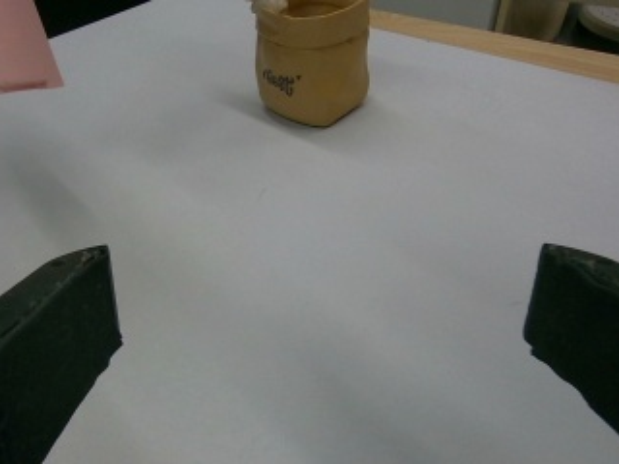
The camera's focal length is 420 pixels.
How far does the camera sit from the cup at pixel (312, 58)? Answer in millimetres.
Looks like 269 mm.

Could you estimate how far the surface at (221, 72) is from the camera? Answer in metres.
About 0.389 m.

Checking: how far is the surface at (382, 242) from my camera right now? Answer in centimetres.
22.1 cm, roughly.

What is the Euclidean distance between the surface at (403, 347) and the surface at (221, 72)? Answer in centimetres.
About 31.4 cm.

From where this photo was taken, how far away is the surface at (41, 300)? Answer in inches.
About 2.6 in.

